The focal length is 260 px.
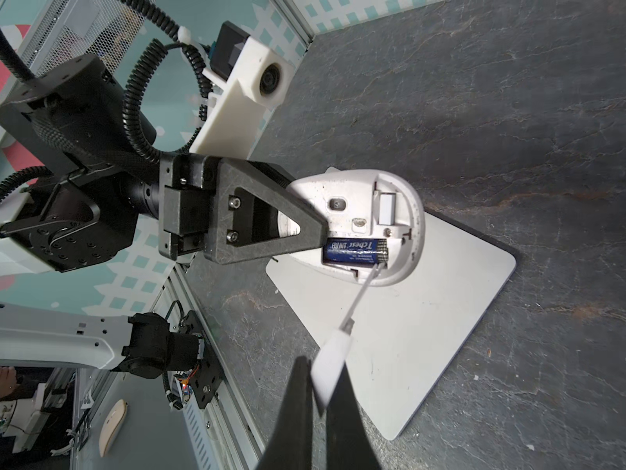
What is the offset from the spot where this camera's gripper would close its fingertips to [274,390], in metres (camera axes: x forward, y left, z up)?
(0.295, 0.057, -0.164)

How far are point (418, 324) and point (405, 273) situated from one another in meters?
0.190

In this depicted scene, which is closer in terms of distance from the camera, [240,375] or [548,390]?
[548,390]

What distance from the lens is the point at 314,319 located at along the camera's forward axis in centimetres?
38.8

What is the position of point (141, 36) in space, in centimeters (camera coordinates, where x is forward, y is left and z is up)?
(54.7, 36.7, 39.5)

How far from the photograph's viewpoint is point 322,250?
157 millimetres

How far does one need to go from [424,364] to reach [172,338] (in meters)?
0.425

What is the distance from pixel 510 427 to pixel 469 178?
0.773 ft

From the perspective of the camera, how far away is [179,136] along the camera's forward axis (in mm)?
660

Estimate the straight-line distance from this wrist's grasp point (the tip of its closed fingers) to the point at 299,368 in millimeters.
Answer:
13

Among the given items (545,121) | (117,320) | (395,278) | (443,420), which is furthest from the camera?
(117,320)

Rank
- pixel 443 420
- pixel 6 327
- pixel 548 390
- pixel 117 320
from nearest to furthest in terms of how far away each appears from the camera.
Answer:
1. pixel 548 390
2. pixel 443 420
3. pixel 6 327
4. pixel 117 320

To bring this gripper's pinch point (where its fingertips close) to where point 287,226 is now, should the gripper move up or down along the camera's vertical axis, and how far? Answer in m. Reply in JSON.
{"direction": "up", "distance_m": 0.054}

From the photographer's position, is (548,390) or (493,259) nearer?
(548,390)

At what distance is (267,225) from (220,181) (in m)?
0.041

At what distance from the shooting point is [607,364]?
0.669ft

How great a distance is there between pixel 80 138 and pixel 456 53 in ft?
1.563

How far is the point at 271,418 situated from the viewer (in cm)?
37.8

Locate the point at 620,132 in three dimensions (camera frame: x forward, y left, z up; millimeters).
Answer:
(243, -288, 90)

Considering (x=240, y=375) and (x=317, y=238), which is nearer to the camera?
(x=317, y=238)

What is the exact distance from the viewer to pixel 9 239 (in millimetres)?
208

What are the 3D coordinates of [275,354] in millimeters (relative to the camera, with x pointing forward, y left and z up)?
(414, 58, -173)

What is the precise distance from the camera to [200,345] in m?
0.519

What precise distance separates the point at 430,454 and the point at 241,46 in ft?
1.169

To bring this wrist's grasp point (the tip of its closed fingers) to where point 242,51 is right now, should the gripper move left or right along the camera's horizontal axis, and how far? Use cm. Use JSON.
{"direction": "left", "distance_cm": 4.5}

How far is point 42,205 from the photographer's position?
22.0 cm

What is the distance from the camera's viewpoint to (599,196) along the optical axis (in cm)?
23.8
